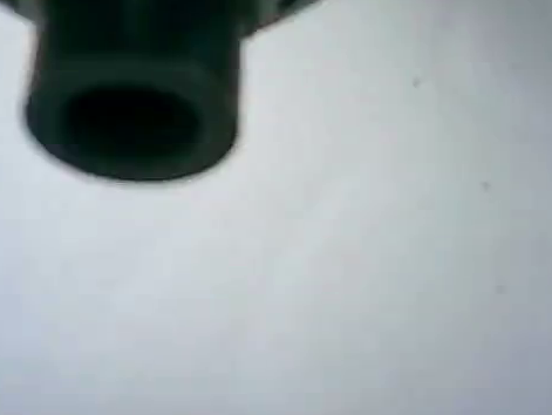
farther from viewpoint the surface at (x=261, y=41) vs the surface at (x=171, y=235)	The surface at (x=171, y=235)
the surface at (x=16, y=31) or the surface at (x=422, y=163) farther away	The surface at (x=422, y=163)
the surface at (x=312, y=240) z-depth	22.5 cm
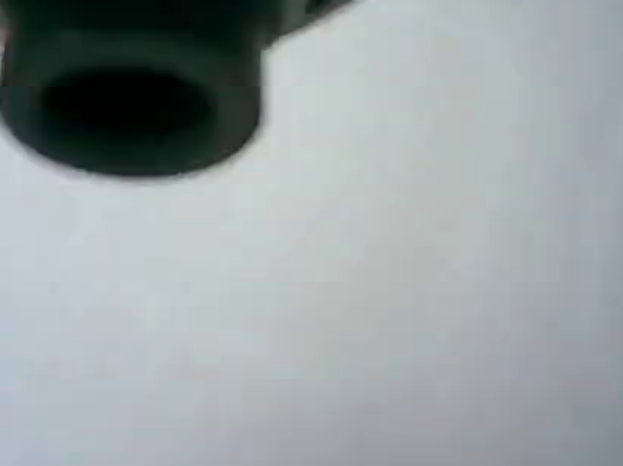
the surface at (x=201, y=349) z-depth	23.4 cm
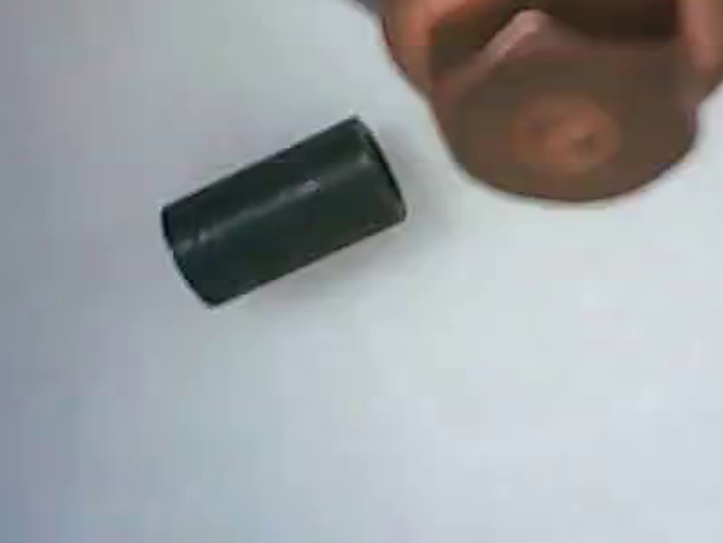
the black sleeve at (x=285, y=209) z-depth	23.4 cm
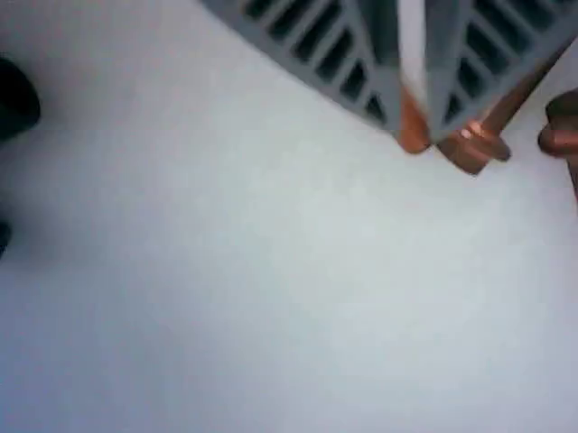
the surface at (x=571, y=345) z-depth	21.9 cm
